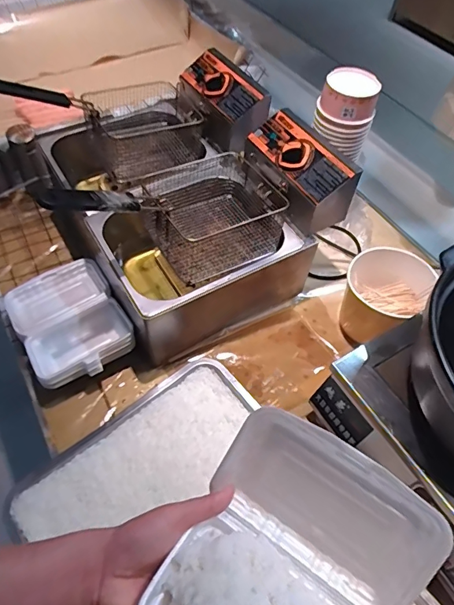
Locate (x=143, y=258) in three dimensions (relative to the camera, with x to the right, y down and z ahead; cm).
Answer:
(-16.9, -8.9, 86.8)

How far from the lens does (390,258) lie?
33.05 inches

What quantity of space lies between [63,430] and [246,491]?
427 mm

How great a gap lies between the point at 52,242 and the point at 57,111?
38.6 centimetres

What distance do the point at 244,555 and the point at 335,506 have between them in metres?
0.089

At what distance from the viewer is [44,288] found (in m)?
0.832

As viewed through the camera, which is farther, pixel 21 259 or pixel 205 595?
pixel 21 259

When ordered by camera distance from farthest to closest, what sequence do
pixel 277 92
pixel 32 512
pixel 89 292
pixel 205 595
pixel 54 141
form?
1. pixel 277 92
2. pixel 54 141
3. pixel 89 292
4. pixel 32 512
5. pixel 205 595

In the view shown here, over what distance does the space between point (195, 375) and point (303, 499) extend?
0.372 meters

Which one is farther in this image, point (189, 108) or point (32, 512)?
point (189, 108)

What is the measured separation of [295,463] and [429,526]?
0.375 feet

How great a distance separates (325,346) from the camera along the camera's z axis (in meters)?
0.839

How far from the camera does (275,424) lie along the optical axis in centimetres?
39.7

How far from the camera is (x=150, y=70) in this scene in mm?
1330

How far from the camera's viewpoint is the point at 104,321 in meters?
0.793

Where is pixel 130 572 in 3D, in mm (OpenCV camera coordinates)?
(-80, 225, 366)

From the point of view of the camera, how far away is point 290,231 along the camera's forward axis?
2.505 feet

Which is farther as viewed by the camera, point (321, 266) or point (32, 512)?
point (321, 266)

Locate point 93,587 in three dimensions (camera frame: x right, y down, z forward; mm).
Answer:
(-110, 233, 359)

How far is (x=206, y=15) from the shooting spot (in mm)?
1473

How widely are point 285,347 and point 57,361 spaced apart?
418 millimetres

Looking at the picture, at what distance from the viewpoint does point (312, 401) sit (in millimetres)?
714

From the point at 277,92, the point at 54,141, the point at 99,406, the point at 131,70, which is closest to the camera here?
the point at 99,406
